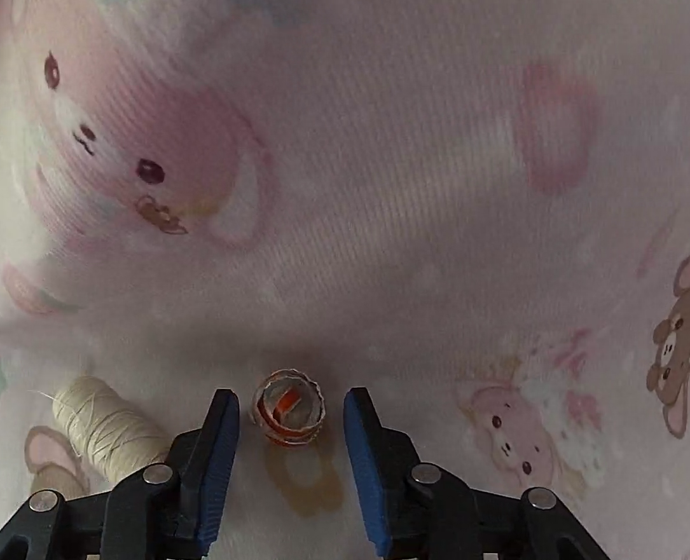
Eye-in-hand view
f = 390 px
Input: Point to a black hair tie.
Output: no black hair tie in this image
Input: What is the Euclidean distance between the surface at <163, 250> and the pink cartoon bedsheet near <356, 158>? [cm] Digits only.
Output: 5.2
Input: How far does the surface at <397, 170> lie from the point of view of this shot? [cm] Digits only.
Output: 7.2
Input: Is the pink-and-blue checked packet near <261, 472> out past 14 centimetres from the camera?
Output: not found
